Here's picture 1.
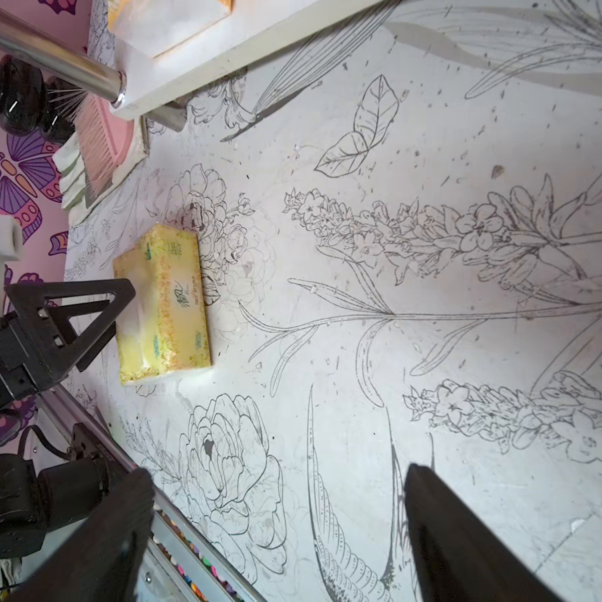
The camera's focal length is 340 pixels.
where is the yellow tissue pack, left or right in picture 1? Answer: left
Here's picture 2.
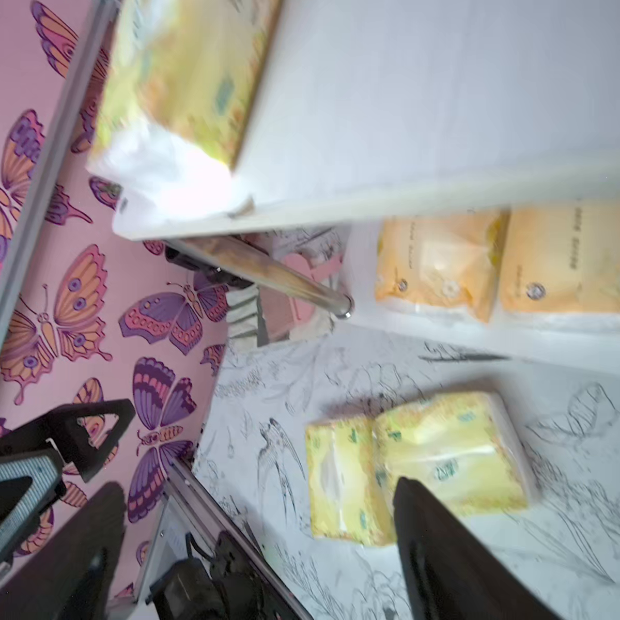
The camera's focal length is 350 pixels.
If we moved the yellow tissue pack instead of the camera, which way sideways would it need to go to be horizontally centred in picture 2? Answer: left
